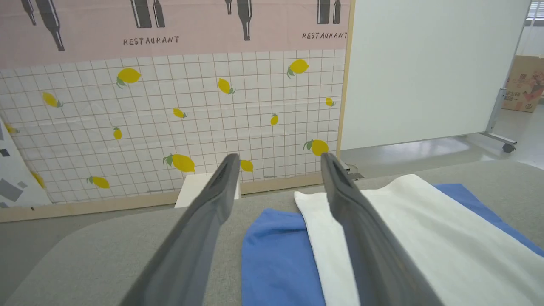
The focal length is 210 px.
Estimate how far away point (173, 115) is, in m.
0.78
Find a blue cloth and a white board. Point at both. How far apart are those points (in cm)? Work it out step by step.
Blue cloth: pixel (280, 276), depth ≈ 26.3 cm
White board: pixel (433, 46), depth ≈ 101.4 cm
Difference in the image plane ≈ 104.7 cm
Depth difference = 101.4 - 26.3 = 75.1 cm
Straight-line distance = √(difference in the image plane² + depth difference²) = √(104.7² + 75.1²) = 128.8 cm
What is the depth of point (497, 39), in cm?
105.8
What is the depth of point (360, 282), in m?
0.07
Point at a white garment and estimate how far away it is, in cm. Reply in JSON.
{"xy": [482, 270], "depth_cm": 24.8}
